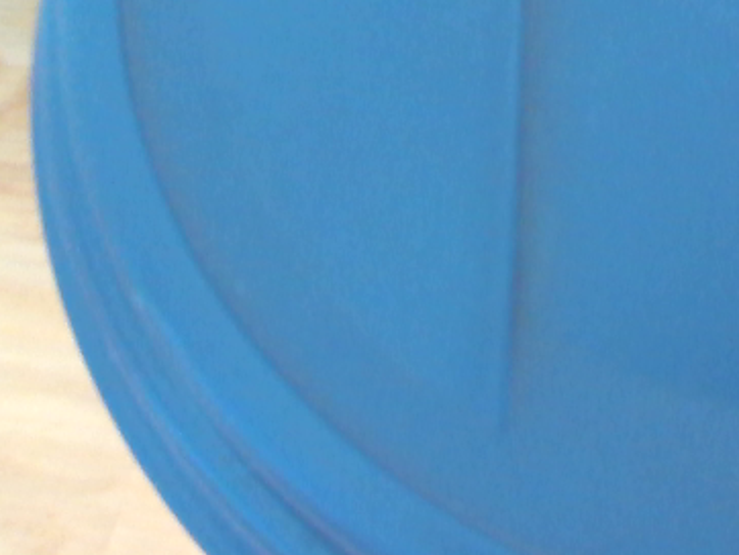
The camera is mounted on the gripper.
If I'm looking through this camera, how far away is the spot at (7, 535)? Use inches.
about 12.9 in
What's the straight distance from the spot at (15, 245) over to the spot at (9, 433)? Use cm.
about 5.5 cm
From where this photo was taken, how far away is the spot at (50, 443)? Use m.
about 0.338 m
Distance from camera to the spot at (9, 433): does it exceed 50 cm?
no
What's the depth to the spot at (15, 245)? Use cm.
about 36.1 cm
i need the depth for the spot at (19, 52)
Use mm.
about 388 mm
